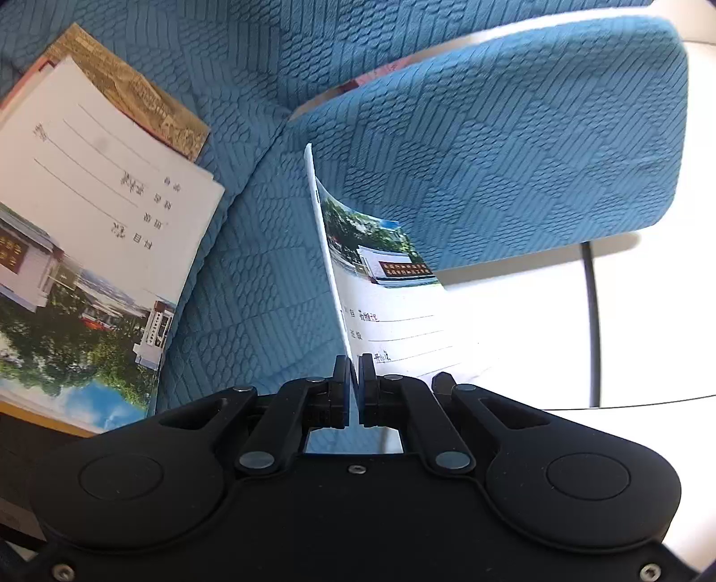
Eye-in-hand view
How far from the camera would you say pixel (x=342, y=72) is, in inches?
13.0

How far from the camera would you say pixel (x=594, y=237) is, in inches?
16.6

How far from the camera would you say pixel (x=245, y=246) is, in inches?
12.2

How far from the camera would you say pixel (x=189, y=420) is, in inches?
2.8

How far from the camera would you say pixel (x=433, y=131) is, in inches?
14.0

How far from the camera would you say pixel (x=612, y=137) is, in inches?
11.3

